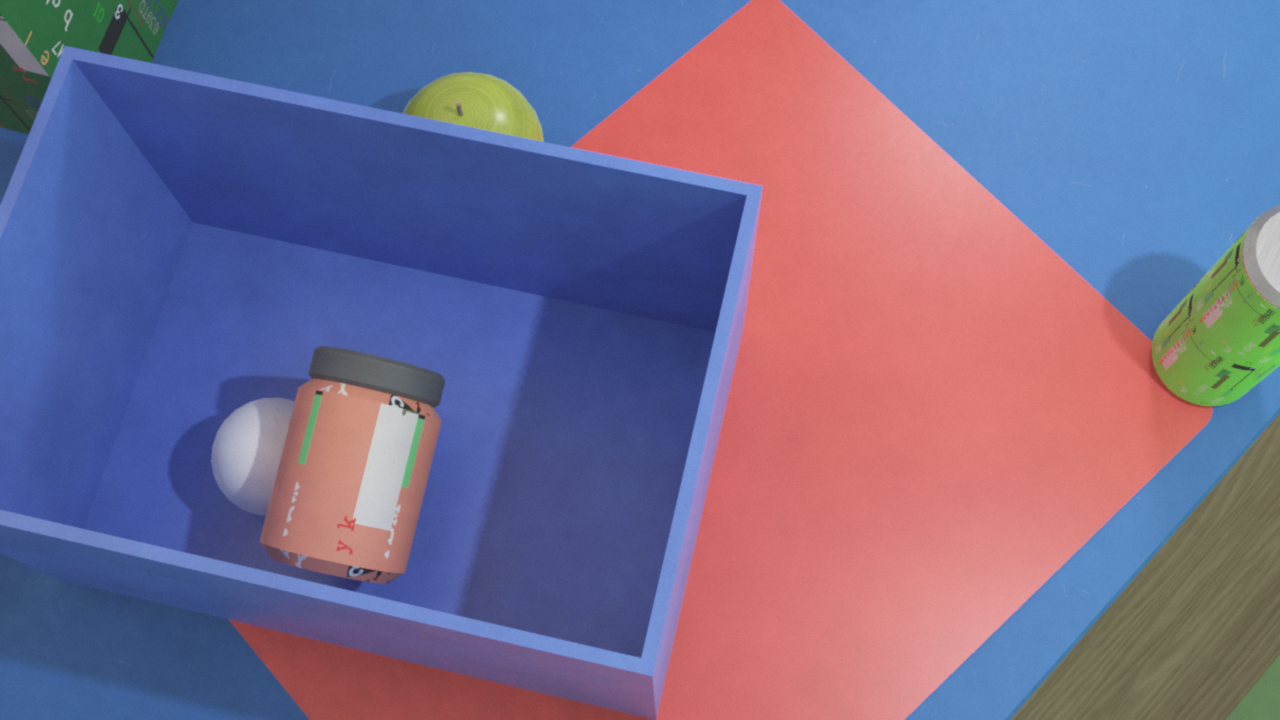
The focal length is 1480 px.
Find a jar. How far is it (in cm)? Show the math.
Location: (354, 466)
Edges: (283, 447), (426, 483)
Size in the image = sqrt((426 - 283)^2 + (483 - 447)^2) = 147 px
True size ≈ 6.4 cm
Distance = focal length * true size / size in the image = 1480 * 6.4 / 147 = 64.4 cm
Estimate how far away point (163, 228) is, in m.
0.746
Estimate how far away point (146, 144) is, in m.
0.693
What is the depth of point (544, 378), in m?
0.749
